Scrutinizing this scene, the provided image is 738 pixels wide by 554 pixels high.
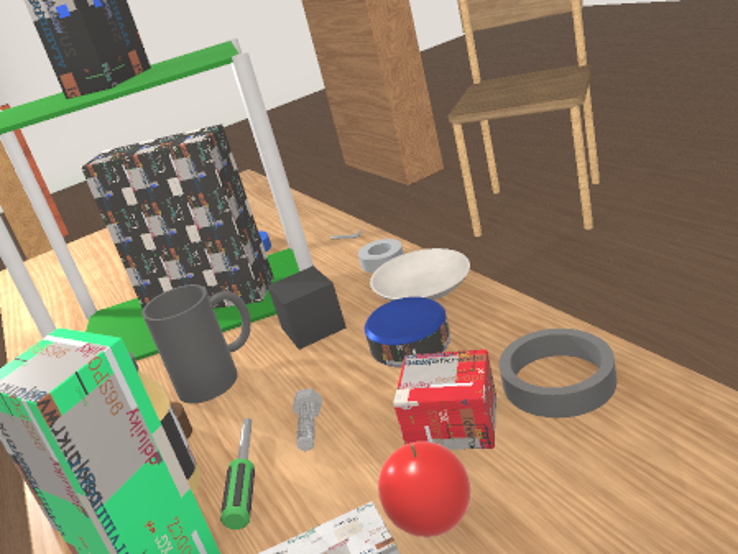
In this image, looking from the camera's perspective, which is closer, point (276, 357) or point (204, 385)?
point (204, 385)

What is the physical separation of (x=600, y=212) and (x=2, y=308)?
78.60 inches

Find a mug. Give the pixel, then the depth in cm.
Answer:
(194, 341), 69.1 cm

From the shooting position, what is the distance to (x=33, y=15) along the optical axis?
2.368ft

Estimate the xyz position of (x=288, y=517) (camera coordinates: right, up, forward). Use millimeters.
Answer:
(-65, -191, 553)

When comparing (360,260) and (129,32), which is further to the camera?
(360,260)

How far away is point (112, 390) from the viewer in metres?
0.435

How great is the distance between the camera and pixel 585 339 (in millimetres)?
628

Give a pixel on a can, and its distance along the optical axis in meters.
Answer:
[406,329], 0.688 meters

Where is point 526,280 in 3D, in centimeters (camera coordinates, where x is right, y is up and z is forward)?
(49.0, -0.9, 219.3)

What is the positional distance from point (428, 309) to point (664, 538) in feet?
1.011

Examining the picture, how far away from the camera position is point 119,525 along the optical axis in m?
0.446

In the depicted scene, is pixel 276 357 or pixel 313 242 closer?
pixel 276 357

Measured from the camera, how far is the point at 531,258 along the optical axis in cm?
230.4

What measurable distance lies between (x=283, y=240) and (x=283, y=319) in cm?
29.5

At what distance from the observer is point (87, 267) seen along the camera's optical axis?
116.2 cm

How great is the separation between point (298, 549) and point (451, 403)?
164mm

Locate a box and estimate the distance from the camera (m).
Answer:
[181, 216], 0.832 m

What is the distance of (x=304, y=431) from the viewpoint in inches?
24.03

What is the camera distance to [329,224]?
1.069 m
